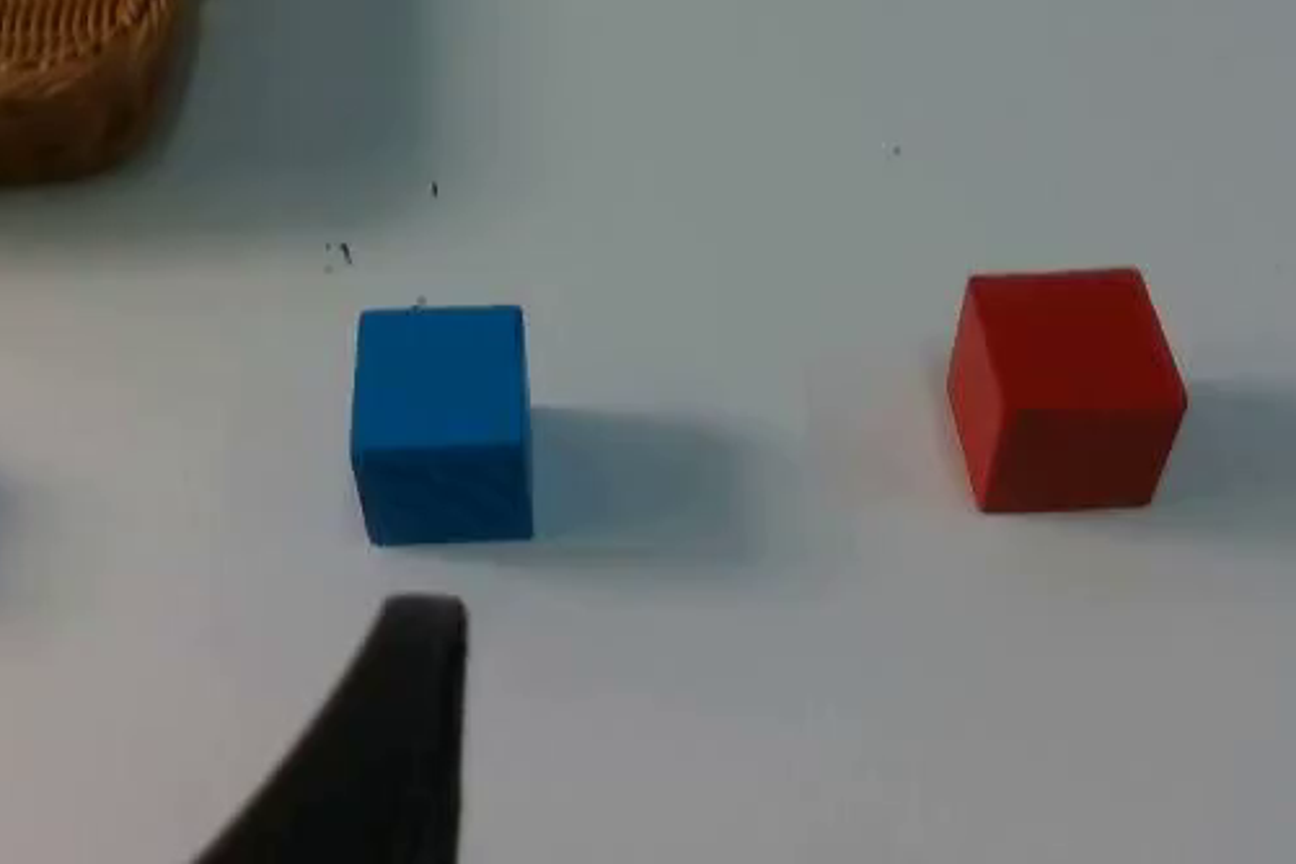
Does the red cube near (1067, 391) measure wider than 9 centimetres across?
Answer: No.
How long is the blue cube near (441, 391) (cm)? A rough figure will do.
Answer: About 7 centimetres.
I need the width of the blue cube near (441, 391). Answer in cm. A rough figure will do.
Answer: About 5 centimetres.
